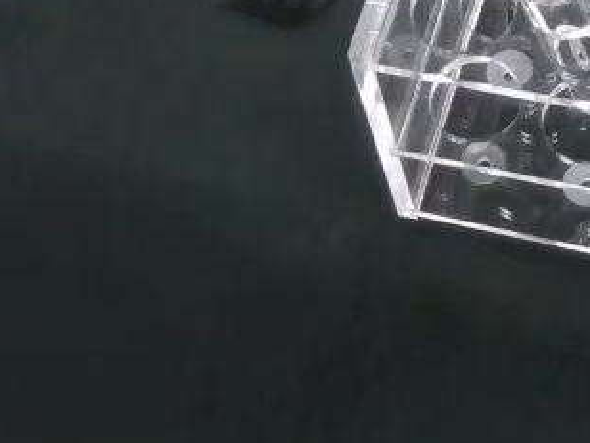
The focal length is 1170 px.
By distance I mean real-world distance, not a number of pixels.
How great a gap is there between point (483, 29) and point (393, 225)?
0.171 ft

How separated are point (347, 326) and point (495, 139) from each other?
56mm

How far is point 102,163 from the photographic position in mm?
299

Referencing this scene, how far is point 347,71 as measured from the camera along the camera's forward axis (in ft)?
0.969

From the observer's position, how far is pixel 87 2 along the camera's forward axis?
32.1cm

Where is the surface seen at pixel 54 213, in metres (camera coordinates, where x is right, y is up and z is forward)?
(-0.061, 0.002, 0.297)

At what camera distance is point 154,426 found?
270 mm

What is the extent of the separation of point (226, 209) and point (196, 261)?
0.049ft

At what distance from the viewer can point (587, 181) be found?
0.265 meters

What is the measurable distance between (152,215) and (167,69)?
4.2 cm

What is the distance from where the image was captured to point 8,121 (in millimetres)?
310

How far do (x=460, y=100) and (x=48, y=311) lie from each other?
0.112m

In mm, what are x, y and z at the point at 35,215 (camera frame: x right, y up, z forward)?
(-66, 2, 297)

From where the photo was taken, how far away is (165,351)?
276 millimetres

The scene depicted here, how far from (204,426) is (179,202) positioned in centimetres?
5.7

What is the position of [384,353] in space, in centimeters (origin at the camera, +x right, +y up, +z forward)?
(2.0, -3.0, 26.5)

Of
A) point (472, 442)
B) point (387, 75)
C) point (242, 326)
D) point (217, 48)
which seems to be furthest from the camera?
point (217, 48)

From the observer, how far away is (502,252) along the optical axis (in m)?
0.268

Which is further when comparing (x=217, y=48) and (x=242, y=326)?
(x=217, y=48)

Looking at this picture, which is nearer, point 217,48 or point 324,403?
point 324,403

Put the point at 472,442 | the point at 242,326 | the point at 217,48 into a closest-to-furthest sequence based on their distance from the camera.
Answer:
the point at 472,442 → the point at 242,326 → the point at 217,48

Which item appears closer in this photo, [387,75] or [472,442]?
[387,75]

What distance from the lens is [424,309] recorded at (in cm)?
26.7
